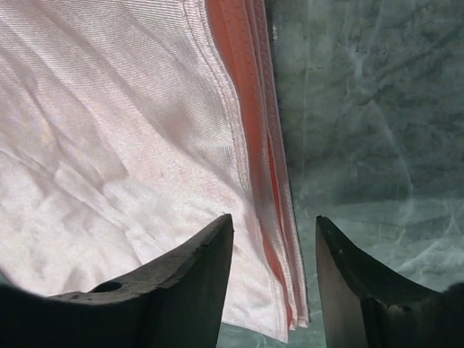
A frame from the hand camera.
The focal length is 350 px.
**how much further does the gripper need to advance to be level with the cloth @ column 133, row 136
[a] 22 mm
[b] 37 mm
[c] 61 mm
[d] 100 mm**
b

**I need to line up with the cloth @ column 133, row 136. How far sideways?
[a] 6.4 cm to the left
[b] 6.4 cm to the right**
a

